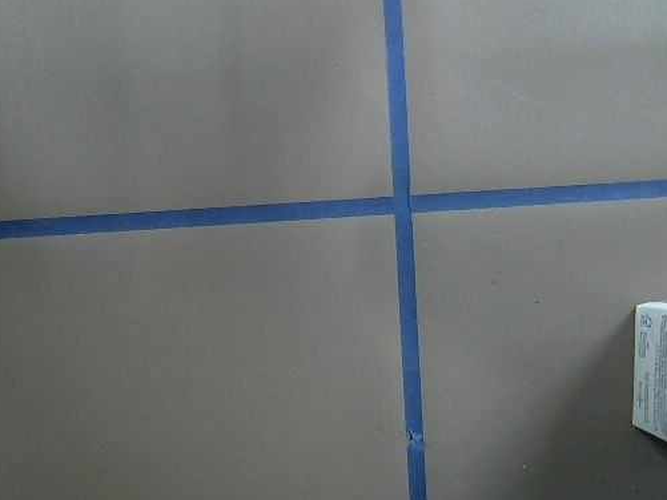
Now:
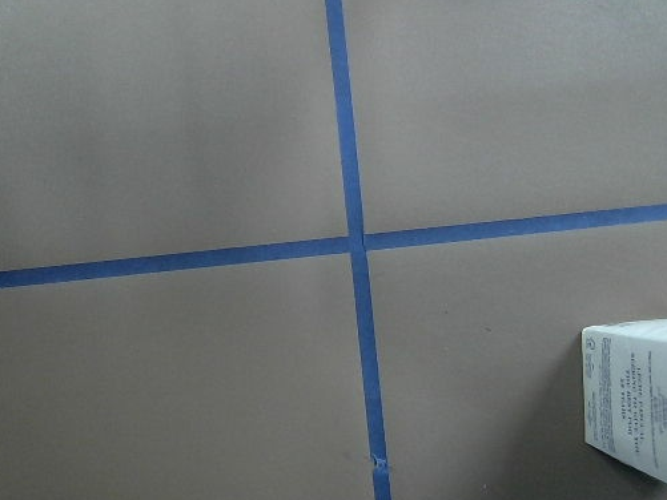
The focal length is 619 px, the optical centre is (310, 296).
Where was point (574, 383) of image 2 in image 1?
[624, 362]
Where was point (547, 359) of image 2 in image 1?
[598, 336]
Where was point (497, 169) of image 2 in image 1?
[556, 130]
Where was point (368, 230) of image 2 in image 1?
[414, 191]
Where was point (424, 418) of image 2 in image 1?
[464, 393]
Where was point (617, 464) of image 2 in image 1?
[663, 449]
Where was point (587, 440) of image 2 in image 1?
[635, 423]
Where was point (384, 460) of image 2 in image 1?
[419, 436]
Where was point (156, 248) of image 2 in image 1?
[186, 201]
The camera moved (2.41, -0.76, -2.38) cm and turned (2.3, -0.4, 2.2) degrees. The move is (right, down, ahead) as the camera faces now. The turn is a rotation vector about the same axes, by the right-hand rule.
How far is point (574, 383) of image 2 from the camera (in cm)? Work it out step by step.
Same point in image 1: (624, 362)
Lens distortion: small
Without the rotation = (624, 362) rotated by (-2.3, 0.4, -2.2) degrees = (634, 375)
Disparity in x = 634 - 574 = 60 px
Pixels from centre = 634 - 310 = 324 px
Depth = (focal length * move right - pixels from centre * move ahead) / disparity = (619 * 2.41 - 324 * (-2.38)) / 60 = (1491.79 - (-771.12)) / 60 = 2262.91 / 60 = 37.7 cm
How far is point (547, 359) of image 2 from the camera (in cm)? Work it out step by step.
Same point in image 1: (598, 336)
Lens distortion: small
Without the rotation = (598, 336) rotated by (-2.3, 0.4, -2.2) degrees = (606, 350)
Disparity in x = 606 - 547 = 59 px
Pixels from centre = 606 - 310 = 296 px
Depth = (focal length * move right - pixels from centre * move ahead) / disparity = (619 * 2.41 - 296 * (-2.38)) / 59 = (1491.79 - (-704.48)) / 59 = 2196.27 / 59 = 37.2 cm
